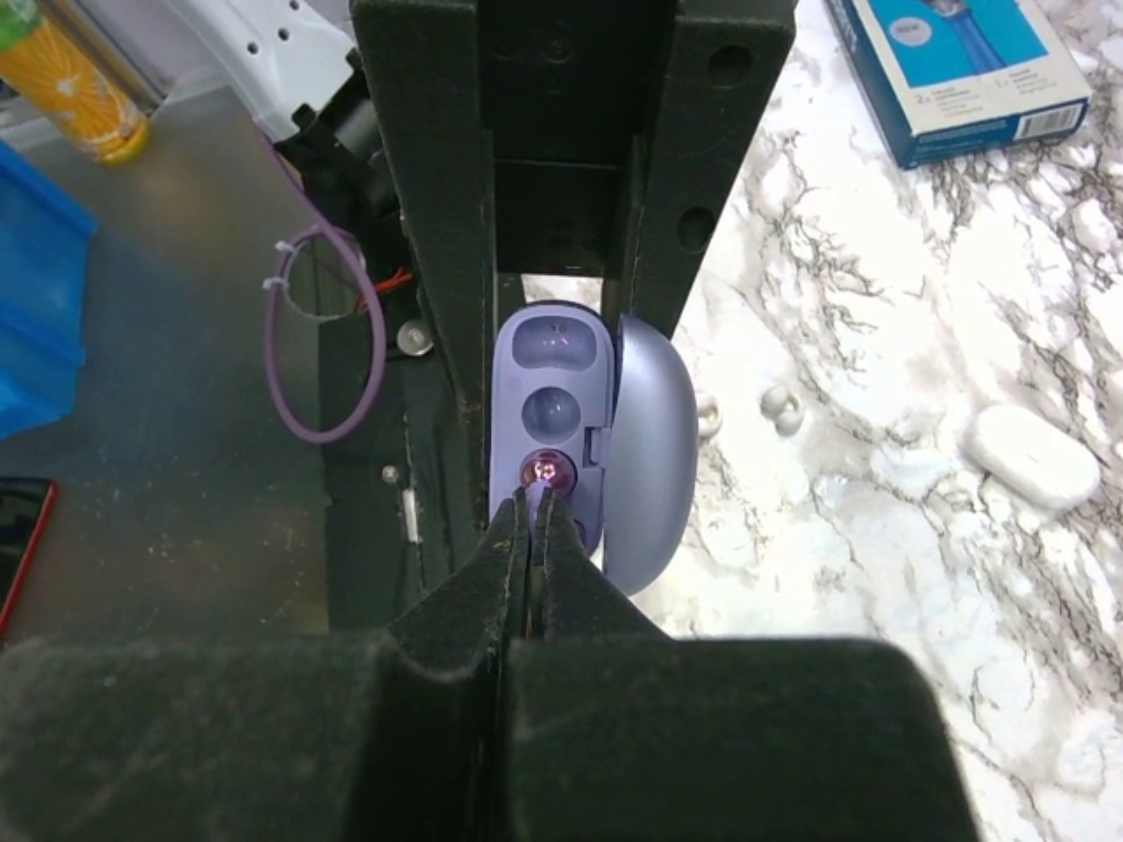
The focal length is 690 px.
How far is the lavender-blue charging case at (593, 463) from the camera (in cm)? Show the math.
True span ≈ 5.4 cm
Edges: (591, 550), (597, 315)
Apparent span = √((597 - 591)² + (550 - 315)²) = 235 px
Distance from the camera = focal length × true span / apparent span = 690 × 5.4 / 235 = 15.9 cm
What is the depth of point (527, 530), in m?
0.122
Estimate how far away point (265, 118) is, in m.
0.383
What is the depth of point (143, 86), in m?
0.642
